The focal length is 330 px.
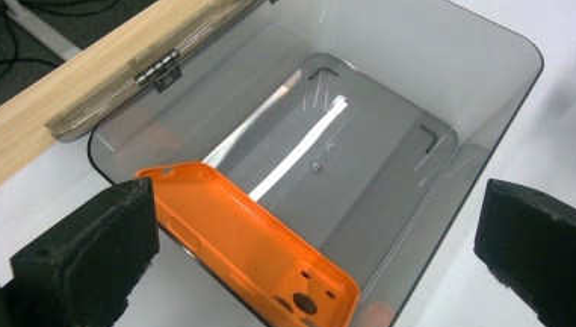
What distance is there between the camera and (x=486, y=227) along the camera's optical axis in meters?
0.085

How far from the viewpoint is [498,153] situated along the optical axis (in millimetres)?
286

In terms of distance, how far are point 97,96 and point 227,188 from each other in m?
0.176

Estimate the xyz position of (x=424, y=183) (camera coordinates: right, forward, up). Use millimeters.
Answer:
(112, 270, -17)

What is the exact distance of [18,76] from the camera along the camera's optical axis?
1205 millimetres

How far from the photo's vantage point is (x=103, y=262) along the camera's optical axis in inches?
2.51

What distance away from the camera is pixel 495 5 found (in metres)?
0.369

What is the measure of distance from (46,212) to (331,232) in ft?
0.722

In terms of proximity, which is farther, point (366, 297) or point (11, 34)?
point (11, 34)

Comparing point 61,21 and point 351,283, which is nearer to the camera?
point 351,283

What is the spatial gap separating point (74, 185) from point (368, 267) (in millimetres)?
237

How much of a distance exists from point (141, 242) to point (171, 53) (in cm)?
14.6

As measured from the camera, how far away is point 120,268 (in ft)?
0.226

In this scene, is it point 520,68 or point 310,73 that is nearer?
point 520,68

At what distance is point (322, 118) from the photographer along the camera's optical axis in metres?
0.295

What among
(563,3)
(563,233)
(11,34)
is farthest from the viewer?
(11,34)

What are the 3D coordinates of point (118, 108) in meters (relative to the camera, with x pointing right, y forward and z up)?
(-0.093, 0.180, 0.030)

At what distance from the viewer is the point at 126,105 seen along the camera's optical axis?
0.183 meters

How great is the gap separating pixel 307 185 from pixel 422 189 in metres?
0.094

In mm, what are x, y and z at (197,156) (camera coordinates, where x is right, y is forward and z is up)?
(-76, 274, 6)

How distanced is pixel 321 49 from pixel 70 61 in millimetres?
266

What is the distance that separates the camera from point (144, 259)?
7.8cm

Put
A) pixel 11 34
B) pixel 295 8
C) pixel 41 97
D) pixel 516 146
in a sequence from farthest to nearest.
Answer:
pixel 11 34, pixel 41 97, pixel 516 146, pixel 295 8
